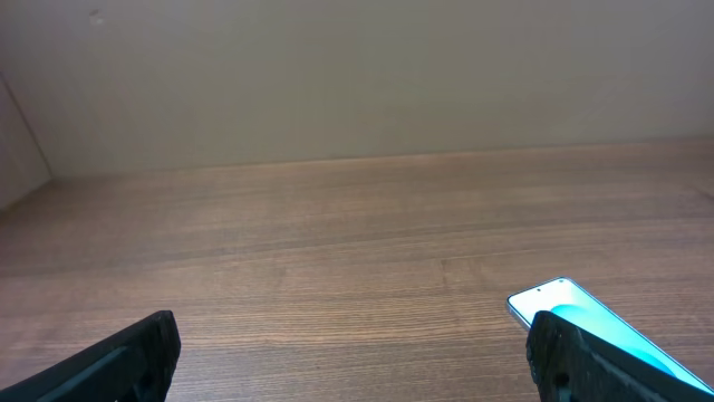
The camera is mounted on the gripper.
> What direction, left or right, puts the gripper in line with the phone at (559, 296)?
Right
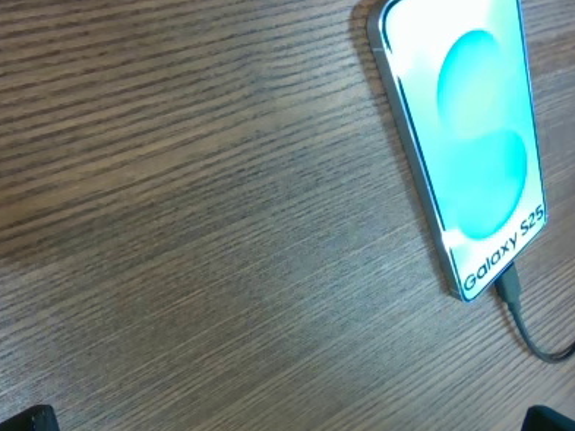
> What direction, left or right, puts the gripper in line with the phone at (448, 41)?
Right
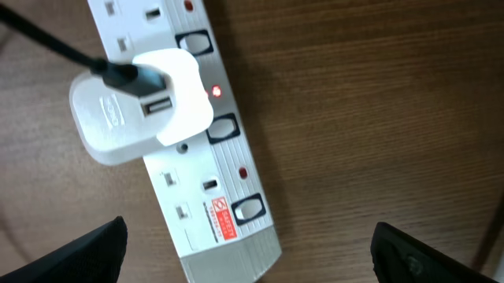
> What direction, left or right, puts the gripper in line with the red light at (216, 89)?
Left
